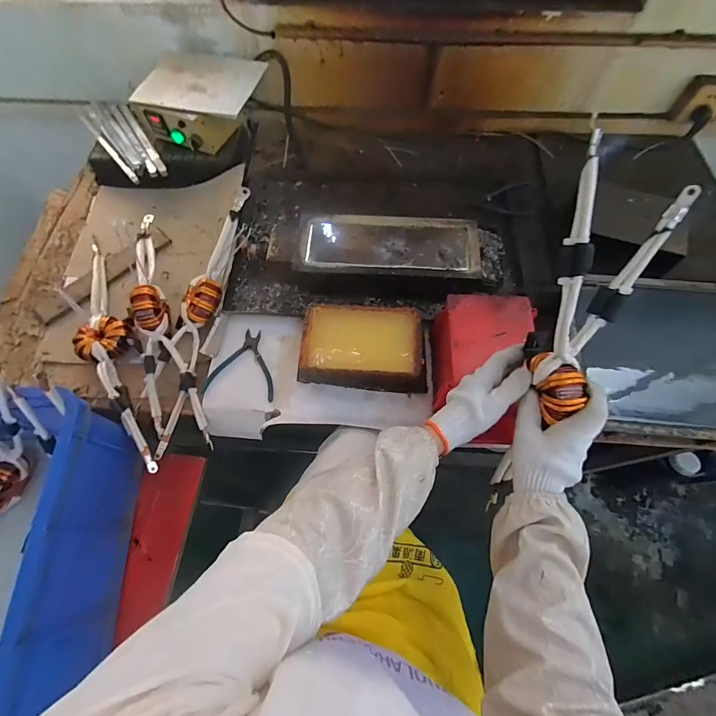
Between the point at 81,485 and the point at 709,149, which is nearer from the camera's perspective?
the point at 81,485

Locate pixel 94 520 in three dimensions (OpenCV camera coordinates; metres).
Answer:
(-0.397, 0.244, 0.538)

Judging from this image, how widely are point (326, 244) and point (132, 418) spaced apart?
46.6cm

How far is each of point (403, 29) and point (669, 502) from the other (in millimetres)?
1721

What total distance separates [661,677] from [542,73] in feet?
5.638

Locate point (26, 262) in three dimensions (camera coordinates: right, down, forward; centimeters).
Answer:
(-73.1, -21.1, 78.7)

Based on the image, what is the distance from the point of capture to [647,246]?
1.177ft

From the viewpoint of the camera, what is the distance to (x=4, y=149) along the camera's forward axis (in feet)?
3.695

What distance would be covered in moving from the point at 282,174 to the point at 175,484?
73.8 cm

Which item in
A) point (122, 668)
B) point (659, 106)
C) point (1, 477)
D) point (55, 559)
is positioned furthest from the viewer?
point (659, 106)

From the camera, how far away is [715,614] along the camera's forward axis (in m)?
1.096

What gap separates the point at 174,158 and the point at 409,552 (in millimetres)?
981

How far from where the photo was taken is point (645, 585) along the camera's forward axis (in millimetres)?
1181

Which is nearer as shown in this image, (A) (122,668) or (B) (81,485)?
(A) (122,668)

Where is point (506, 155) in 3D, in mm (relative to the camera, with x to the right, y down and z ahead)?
(379, -518, 913)

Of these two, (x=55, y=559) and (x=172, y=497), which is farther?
(x=172, y=497)

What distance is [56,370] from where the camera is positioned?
677 millimetres

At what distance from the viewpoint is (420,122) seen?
993mm

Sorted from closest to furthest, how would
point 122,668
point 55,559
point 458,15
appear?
1. point 122,668
2. point 55,559
3. point 458,15

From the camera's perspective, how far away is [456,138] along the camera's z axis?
955 millimetres

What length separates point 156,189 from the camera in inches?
33.88

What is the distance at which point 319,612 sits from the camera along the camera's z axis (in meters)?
0.301

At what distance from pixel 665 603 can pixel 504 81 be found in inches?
64.61
